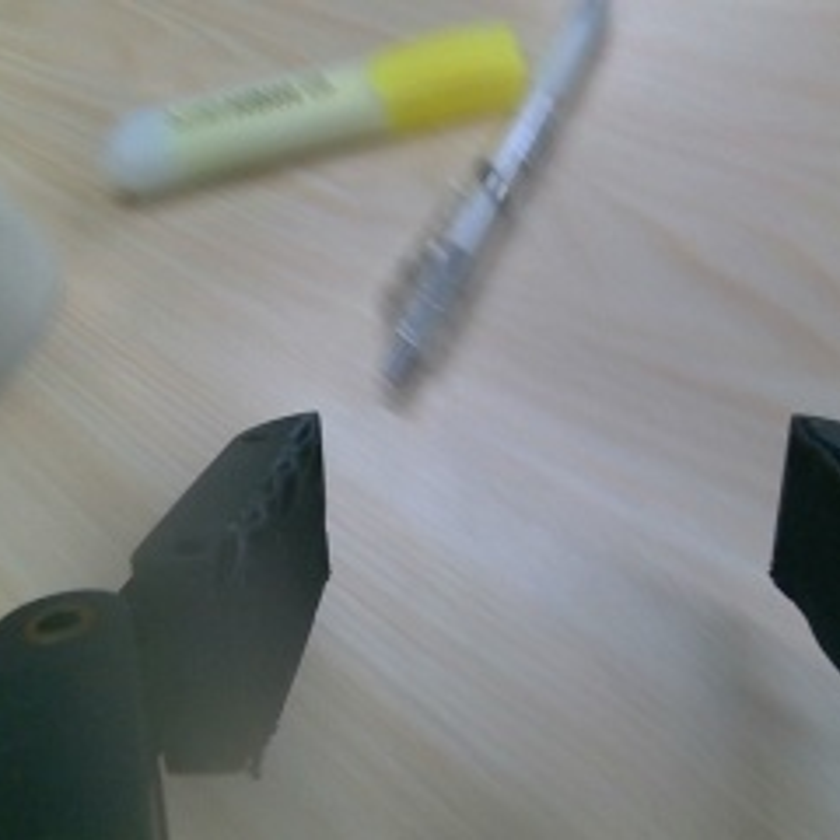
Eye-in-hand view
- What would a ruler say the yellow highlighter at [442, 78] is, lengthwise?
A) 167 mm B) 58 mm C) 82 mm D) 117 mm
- D
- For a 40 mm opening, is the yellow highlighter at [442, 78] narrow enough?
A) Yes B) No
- A
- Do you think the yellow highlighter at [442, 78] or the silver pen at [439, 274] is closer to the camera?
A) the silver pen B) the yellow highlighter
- A
